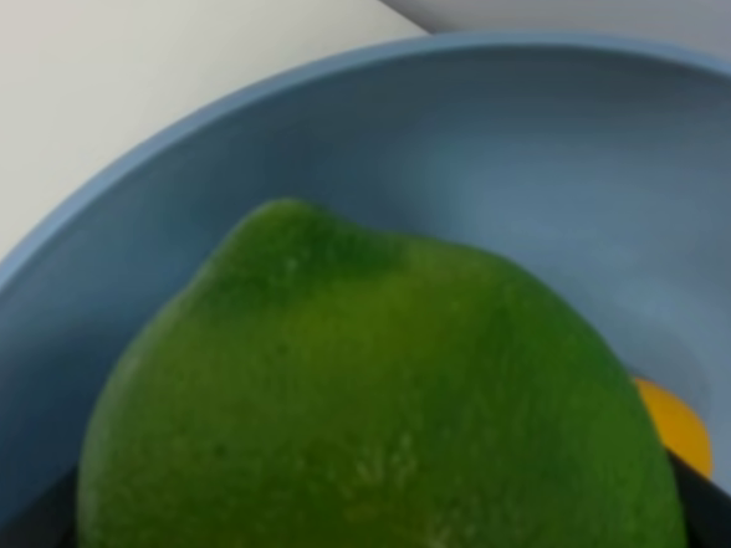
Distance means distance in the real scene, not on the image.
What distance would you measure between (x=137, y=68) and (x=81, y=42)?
0.93 inches

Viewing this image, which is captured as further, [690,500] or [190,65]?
[190,65]

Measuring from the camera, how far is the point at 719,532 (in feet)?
0.354

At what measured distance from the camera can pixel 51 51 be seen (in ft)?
0.846

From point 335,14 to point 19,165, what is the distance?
11.6 cm

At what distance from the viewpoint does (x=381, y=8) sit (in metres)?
0.261

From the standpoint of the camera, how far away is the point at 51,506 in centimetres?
11.2

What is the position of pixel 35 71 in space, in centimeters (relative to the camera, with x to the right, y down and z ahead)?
(-11.1, -6.8, 25.5)

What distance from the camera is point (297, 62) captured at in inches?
9.94

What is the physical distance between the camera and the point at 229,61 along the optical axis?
25.4cm

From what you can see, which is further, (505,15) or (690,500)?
(505,15)

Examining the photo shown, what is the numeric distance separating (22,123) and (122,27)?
0.048 metres

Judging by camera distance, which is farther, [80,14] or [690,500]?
[80,14]

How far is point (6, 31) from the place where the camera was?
0.858ft

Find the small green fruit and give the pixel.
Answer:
(382,418)

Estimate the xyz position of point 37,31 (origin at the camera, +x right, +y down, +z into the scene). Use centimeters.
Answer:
(-11.3, -8.4, 26.1)

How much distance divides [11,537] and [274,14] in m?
0.205

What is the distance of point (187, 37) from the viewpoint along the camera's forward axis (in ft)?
0.848
